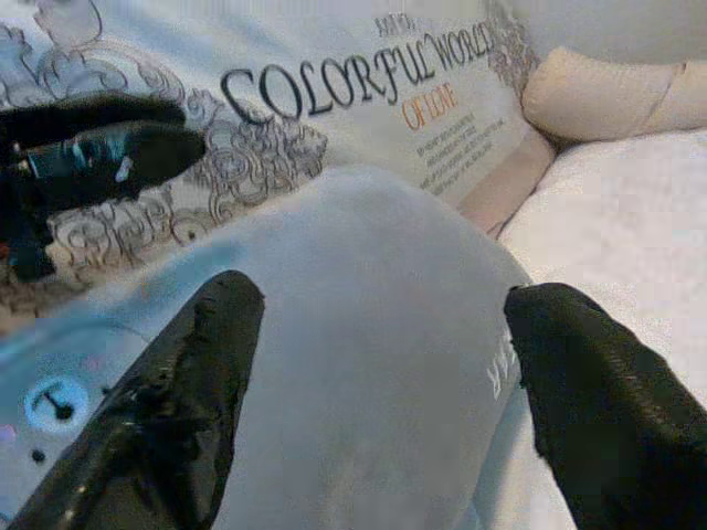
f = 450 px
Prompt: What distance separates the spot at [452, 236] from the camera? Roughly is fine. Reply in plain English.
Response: The spot at [452, 236] has a depth from the camera of 32 centimetres.

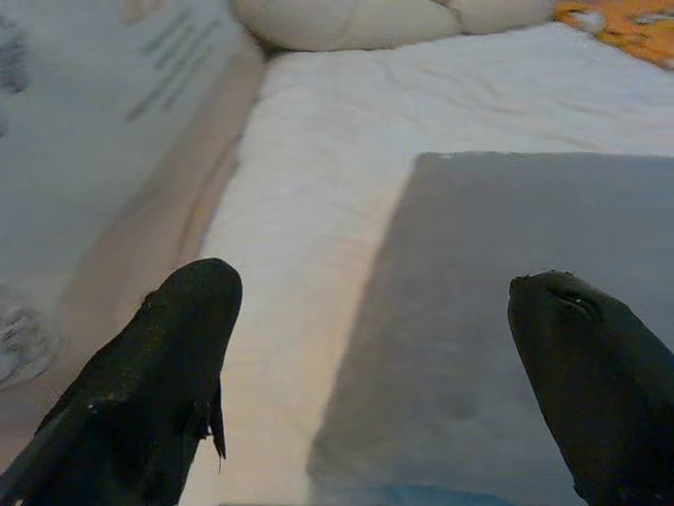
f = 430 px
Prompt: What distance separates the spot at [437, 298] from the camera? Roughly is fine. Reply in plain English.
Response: The spot at [437, 298] has a depth from the camera of 23 centimetres.

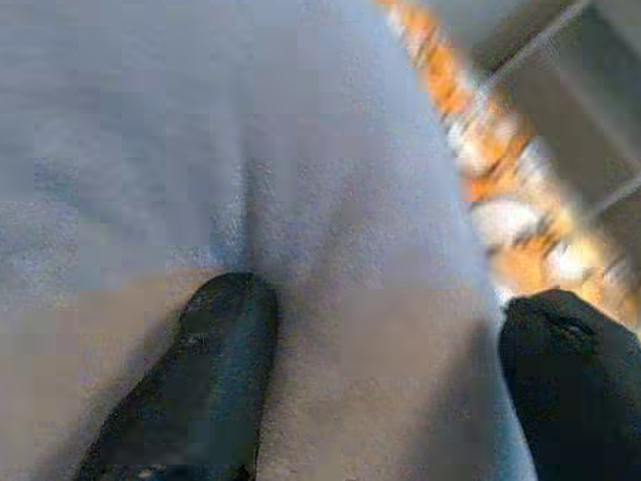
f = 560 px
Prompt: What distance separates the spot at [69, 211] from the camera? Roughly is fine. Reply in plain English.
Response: The spot at [69, 211] has a depth from the camera of 10 centimetres.

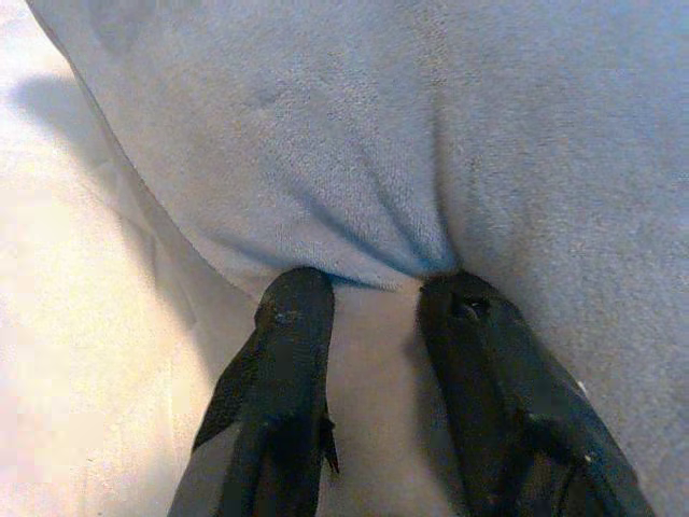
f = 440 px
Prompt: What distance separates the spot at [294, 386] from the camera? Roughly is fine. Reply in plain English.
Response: The spot at [294, 386] has a depth from the camera of 6 centimetres.

